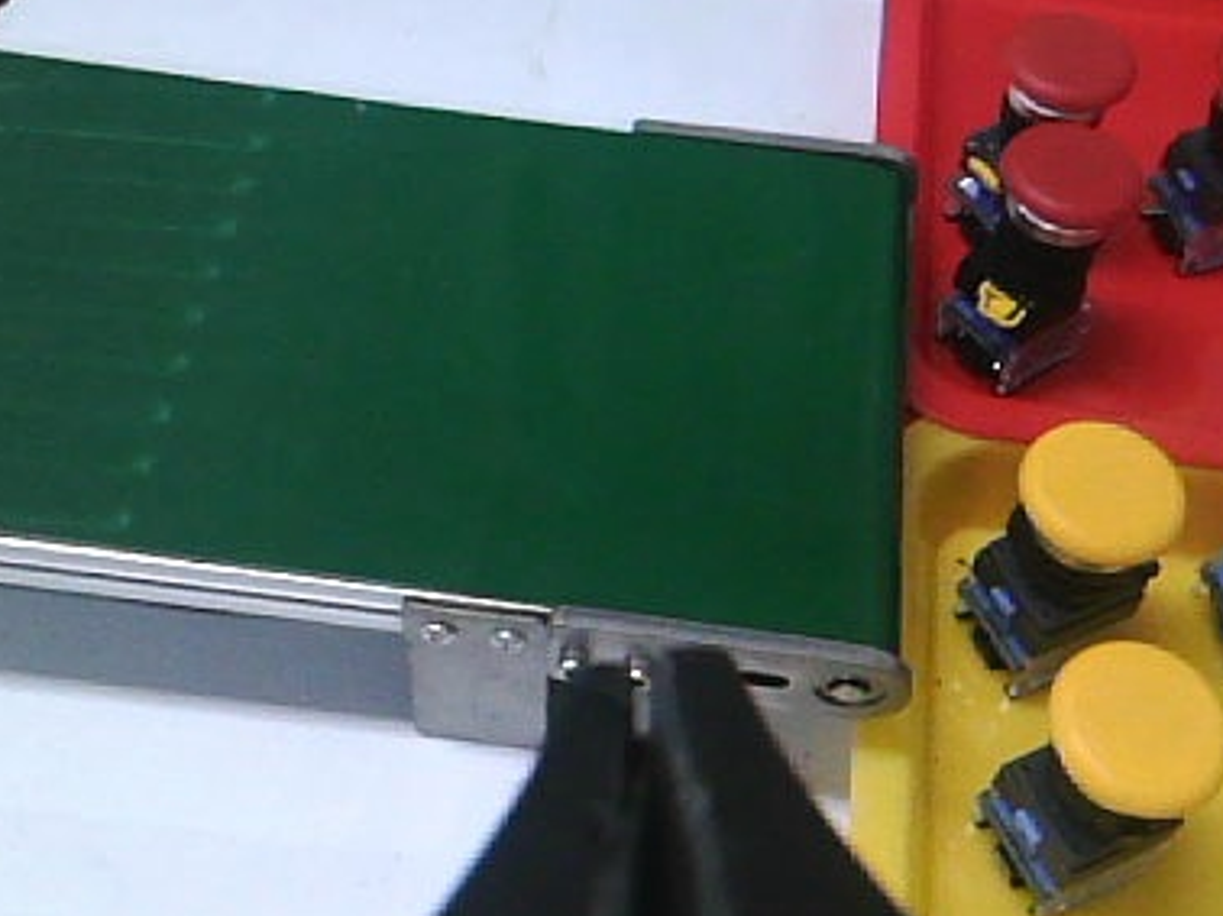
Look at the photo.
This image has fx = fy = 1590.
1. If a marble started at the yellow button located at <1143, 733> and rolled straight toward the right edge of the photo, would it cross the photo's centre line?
no
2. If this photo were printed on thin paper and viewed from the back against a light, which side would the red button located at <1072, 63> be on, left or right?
left
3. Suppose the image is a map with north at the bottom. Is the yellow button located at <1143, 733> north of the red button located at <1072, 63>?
yes
